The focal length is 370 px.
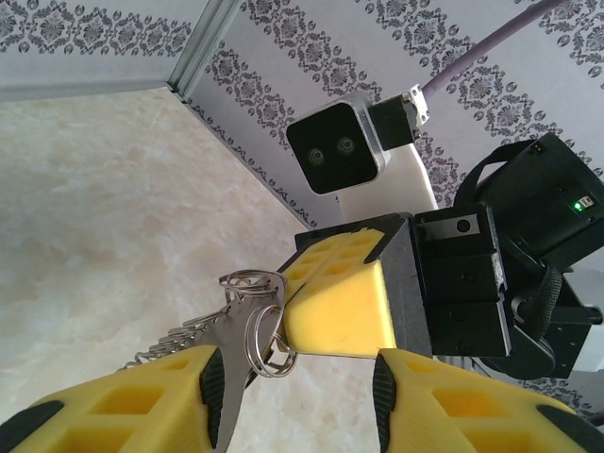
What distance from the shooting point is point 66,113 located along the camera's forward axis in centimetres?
47.5

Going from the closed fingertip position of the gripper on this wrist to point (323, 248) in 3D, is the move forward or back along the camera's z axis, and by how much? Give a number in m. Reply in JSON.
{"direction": "forward", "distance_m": 0.072}

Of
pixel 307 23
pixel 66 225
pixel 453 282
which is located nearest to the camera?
pixel 453 282

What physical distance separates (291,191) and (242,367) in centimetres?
64.1

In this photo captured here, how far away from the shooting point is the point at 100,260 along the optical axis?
0.379 meters

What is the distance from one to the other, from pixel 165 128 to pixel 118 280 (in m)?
0.299

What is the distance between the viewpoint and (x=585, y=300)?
247 mm

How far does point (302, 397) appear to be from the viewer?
42.9 centimetres

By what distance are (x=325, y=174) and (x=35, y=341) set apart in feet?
0.912

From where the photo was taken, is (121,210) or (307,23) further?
(307,23)

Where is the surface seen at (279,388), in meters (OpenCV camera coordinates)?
(-0.018, 0.179, 0.417)

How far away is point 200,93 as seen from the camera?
2.442ft

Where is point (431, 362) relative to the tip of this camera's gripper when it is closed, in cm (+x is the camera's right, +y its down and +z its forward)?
(2.9, -0.5, -1.3)

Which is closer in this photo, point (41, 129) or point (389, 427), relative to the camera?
point (389, 427)

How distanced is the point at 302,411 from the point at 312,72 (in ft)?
1.748

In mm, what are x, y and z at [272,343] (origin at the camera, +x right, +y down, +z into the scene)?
(-8, 37, 120)

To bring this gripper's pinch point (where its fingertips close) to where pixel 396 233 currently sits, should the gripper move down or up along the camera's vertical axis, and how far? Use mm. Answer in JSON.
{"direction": "up", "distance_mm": 33}

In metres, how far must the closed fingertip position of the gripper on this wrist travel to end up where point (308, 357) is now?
0.401

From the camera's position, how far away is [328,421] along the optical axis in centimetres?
43.0

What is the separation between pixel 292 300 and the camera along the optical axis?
0.128 m

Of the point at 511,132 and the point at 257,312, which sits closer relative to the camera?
the point at 257,312

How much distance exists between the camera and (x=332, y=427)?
1.405 ft

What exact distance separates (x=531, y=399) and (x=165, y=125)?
2.027ft

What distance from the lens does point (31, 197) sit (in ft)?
1.230

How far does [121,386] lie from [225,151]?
0.614 meters

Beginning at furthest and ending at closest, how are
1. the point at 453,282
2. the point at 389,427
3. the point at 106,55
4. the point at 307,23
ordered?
the point at 307,23 > the point at 106,55 > the point at 453,282 > the point at 389,427

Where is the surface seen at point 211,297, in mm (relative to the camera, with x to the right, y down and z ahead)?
(-99, 80, 438)
